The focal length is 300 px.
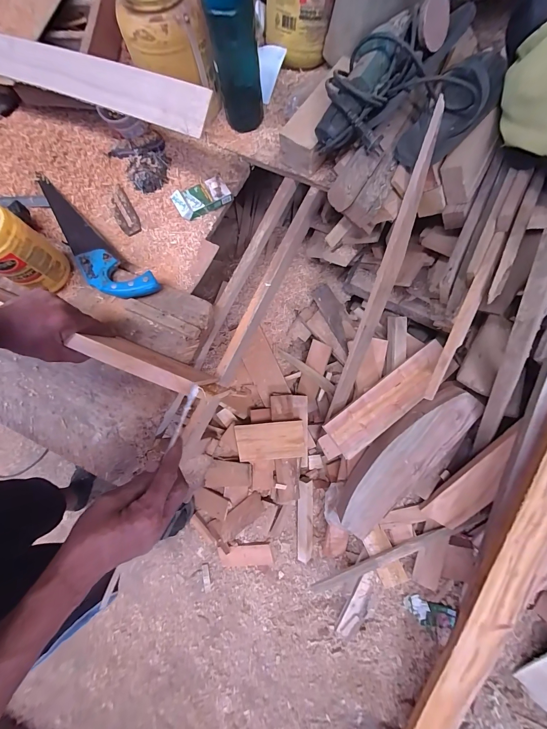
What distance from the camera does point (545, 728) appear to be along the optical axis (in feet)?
3.134

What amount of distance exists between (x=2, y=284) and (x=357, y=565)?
116.1cm

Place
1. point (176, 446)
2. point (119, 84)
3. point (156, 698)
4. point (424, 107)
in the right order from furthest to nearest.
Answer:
point (156, 698), point (424, 107), point (119, 84), point (176, 446)

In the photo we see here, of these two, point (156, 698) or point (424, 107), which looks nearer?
point (424, 107)

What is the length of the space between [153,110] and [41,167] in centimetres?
37.0

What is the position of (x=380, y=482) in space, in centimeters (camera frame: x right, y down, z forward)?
(30.4, 33.2, 84.3)

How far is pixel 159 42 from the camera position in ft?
1.713

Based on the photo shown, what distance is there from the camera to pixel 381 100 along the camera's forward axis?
1.750 feet

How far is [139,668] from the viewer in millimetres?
1037

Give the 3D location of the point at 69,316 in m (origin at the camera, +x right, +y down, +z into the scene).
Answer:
(-0.300, -0.071, 0.437)

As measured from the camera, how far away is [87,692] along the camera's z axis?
3.321 ft

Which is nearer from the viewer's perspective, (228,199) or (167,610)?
(228,199)

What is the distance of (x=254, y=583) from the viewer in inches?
42.47

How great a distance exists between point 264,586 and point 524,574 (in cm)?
78.0

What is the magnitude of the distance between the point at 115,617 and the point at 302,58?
1.774 metres

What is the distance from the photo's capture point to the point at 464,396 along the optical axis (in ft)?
2.612

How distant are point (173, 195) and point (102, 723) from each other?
1.628 m

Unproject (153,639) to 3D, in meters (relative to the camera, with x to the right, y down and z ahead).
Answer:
(-0.429, 0.983, 1.065)

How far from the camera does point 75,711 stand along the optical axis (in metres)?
0.998

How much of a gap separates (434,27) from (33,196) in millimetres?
839

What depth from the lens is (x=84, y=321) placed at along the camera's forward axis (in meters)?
0.461

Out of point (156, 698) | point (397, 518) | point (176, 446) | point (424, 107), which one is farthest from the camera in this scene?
point (156, 698)

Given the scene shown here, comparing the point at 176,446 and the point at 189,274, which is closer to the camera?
the point at 176,446
